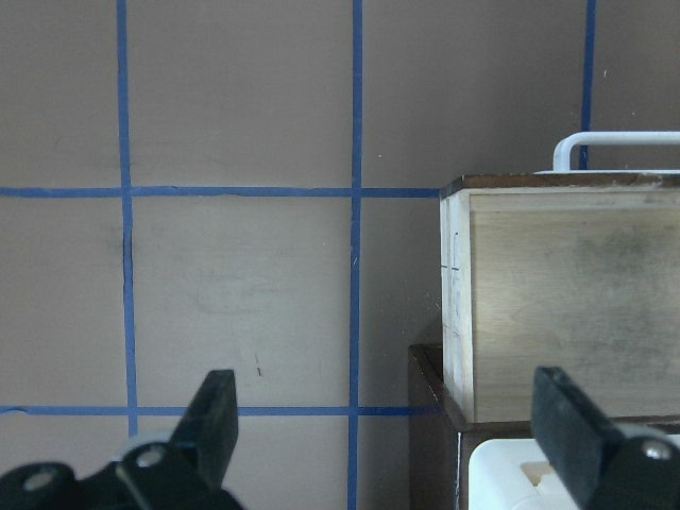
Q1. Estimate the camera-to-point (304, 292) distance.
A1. The depth is 52.1 cm.

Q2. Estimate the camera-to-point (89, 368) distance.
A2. The depth is 52.2 cm.

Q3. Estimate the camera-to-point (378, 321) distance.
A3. The depth is 52.4 cm.

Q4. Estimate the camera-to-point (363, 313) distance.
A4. The depth is 52.3 cm.

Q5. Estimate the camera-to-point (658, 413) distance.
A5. The depth is 40.4 cm.

